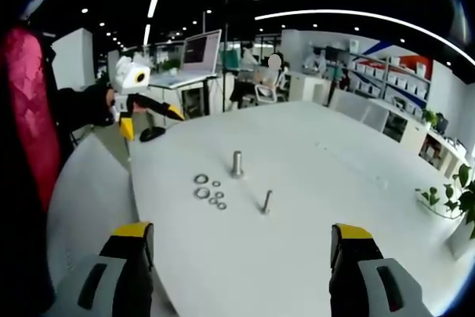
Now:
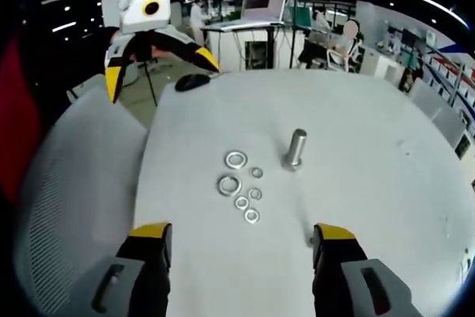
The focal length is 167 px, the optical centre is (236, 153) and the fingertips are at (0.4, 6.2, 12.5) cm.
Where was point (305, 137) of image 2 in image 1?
[240, 154]
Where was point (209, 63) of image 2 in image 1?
[178, 117]
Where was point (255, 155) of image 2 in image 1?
[212, 174]
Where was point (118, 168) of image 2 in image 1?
[118, 199]
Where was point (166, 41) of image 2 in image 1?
[145, 101]
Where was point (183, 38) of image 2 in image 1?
[158, 99]
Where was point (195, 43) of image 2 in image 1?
[166, 103]
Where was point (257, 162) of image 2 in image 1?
[215, 177]
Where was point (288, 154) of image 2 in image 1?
[233, 168]
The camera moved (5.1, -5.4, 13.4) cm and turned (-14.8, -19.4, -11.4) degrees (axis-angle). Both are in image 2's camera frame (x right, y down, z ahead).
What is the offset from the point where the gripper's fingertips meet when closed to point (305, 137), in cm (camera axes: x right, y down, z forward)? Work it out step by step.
Match in image 1: (240, 154)
Lens distortion: too large to triangulate
Depth ≈ 20.1 cm
Right of the camera ≈ 8.9 cm
Down from the camera ≈ -2.0 cm
Offset = (right, down, depth) − fingertips = (8.9, -2.0, 20.1) − (0.4, 6.2, 12.5) = (8.5, -8.2, 7.6) cm
Between the fingers? no
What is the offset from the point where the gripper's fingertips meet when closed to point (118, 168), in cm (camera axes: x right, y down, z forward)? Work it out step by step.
Match in image 1: (118, 199)
Lens distortion: too large to triangulate
Depth ≈ 24.2 cm
Right of the camera ≈ -20.9 cm
Down from the camera ≈ 2.6 cm
Offset = (right, down, depth) − fingertips = (-20.9, 2.6, 24.2) − (0.4, 6.2, 12.5) = (-21.3, -3.6, 11.7) cm
Between the fingers? no
